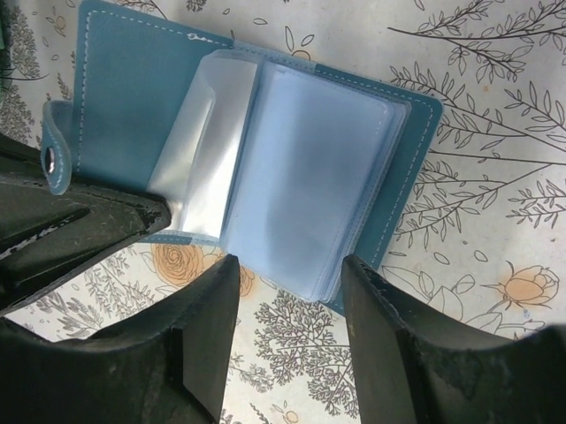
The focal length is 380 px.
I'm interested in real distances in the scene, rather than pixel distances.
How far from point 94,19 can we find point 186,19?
0.204 ft

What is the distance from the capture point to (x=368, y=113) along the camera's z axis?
148 millimetres

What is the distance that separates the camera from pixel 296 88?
159 millimetres

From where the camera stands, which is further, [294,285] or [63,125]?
[294,285]

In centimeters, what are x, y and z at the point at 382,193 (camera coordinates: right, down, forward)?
(4.4, -0.8, 16.7)

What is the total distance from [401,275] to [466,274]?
1.09 inches

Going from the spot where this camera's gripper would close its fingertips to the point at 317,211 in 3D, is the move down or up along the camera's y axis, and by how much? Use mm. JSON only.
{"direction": "up", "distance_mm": 20}

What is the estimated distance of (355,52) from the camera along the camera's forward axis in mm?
163

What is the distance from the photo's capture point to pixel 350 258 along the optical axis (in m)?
0.14

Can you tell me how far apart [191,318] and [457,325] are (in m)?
0.06

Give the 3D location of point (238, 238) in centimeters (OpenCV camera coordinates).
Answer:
(-2.2, 1.3, 19.1)

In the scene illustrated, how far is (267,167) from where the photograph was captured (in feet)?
0.57

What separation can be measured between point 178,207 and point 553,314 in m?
0.17

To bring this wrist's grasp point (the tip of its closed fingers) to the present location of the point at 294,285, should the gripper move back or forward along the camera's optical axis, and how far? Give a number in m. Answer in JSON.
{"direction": "forward", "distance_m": 0.031}

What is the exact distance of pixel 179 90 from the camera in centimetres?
16.5

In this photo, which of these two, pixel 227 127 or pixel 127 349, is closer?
pixel 127 349

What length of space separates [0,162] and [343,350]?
0.569 ft

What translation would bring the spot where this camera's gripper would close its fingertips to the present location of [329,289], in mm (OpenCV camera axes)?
(19, 16, 29)

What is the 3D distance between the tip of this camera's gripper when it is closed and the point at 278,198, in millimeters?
37

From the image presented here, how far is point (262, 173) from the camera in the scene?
0.18m

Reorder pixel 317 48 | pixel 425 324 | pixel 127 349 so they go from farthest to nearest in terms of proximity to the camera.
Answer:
1. pixel 317 48
2. pixel 425 324
3. pixel 127 349

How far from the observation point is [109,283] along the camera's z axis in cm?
26.7

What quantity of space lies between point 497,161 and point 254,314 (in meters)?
0.14

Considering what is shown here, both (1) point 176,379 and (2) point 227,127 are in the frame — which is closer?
(1) point 176,379

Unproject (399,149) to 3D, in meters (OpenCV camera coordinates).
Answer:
(0.049, -0.026, 0.160)

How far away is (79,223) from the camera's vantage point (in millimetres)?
168

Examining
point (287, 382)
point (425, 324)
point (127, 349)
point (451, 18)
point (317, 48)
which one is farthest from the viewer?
point (287, 382)
